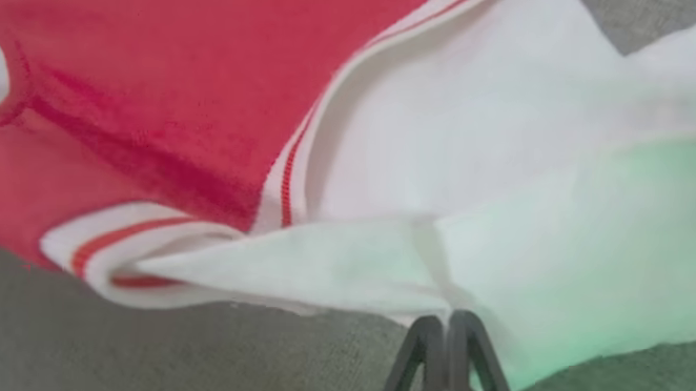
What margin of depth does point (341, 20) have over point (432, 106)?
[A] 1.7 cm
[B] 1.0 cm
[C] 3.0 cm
[C]

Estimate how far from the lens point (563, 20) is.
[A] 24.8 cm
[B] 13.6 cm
[B]

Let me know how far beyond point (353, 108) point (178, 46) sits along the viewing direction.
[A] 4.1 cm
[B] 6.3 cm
[A]

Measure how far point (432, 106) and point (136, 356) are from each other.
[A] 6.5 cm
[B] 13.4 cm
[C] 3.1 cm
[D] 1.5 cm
[B]

